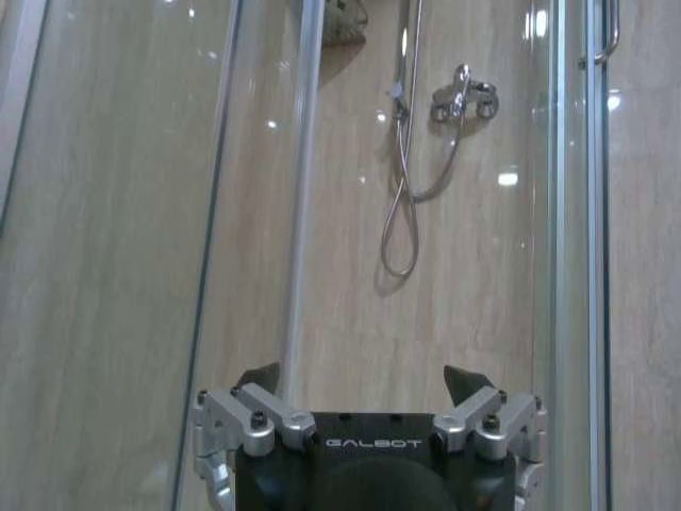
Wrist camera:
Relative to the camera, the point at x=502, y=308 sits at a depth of 1.036 metres.
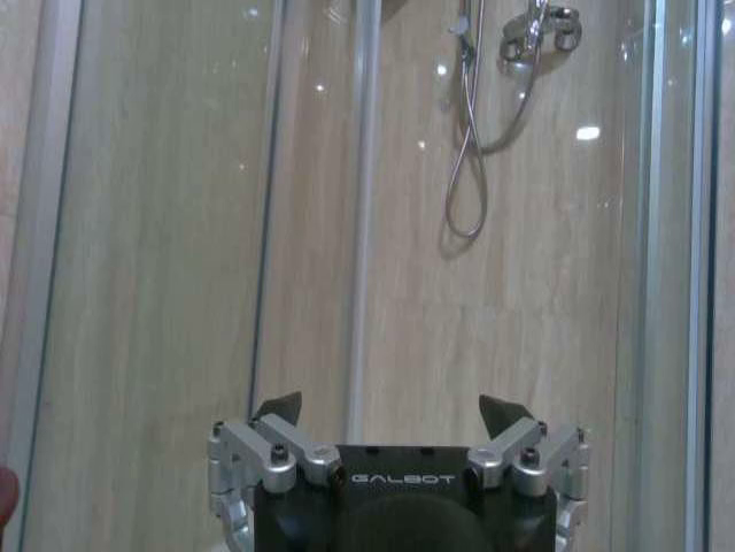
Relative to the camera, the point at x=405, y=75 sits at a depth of 1.270 metres.
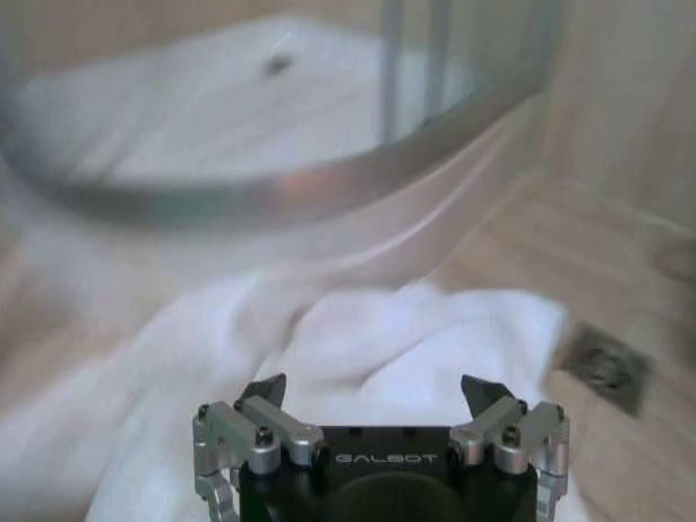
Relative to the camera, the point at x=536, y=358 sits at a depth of 0.480 metres.
